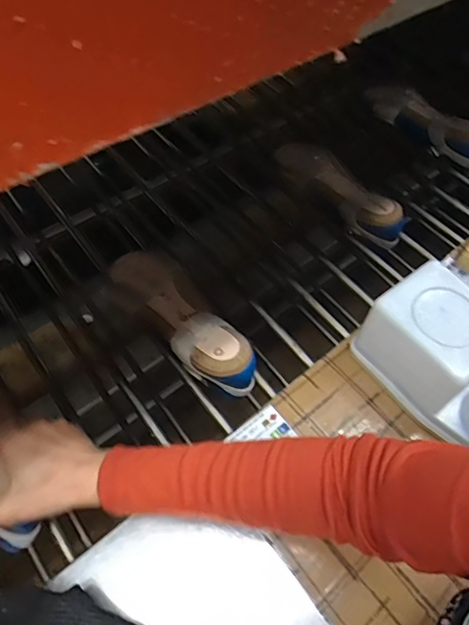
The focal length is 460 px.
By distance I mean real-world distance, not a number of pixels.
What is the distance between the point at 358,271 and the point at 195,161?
0.417 metres

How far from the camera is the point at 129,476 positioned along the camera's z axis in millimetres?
378

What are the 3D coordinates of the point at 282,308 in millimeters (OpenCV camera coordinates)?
(99, -10, 927)

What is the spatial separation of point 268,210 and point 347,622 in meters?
0.721

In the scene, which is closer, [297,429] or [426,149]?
[297,429]

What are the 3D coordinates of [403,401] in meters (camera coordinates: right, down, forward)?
(0.177, 0.092, 0.476)

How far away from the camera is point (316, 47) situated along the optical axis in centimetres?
19.0

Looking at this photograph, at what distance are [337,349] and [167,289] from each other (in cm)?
21.1

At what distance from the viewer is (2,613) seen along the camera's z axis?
1.182 ft

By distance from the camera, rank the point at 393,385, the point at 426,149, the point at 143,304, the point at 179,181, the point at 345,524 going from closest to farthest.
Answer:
1. the point at 345,524
2. the point at 393,385
3. the point at 143,304
4. the point at 426,149
5. the point at 179,181

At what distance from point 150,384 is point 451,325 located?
1.843 ft

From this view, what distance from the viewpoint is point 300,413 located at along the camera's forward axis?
47.9 centimetres

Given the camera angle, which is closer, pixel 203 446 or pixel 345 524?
pixel 345 524

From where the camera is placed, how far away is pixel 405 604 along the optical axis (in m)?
0.399

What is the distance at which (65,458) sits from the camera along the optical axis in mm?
405

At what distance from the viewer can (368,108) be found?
799 mm

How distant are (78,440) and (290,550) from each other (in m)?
0.213

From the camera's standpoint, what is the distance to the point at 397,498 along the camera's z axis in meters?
0.303

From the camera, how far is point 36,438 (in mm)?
411

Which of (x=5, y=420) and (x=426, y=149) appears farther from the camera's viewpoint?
(x=426, y=149)

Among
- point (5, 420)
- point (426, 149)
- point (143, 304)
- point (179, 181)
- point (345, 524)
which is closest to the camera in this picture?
point (345, 524)

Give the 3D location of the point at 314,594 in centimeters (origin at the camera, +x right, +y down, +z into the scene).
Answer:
(6.9, 23.9, 40.3)

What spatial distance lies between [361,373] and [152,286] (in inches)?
10.28
